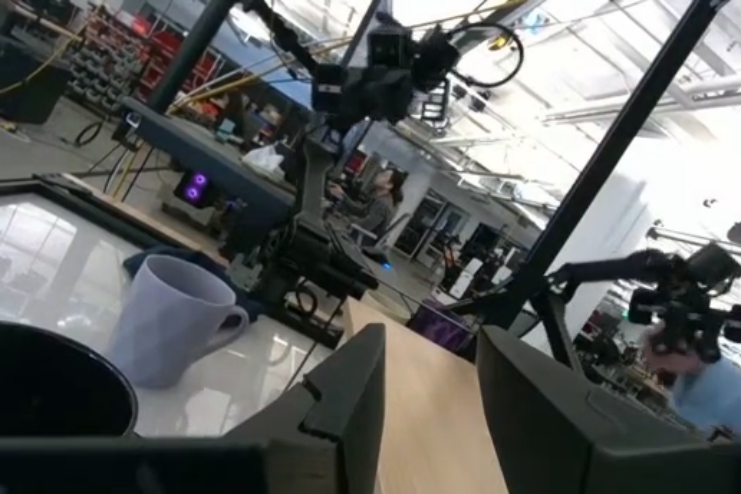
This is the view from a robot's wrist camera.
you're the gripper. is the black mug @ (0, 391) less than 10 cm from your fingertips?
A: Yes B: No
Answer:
B
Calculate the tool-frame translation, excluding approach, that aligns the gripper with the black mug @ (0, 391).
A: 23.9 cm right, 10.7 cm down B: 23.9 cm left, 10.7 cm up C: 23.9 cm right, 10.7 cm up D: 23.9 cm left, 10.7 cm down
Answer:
D
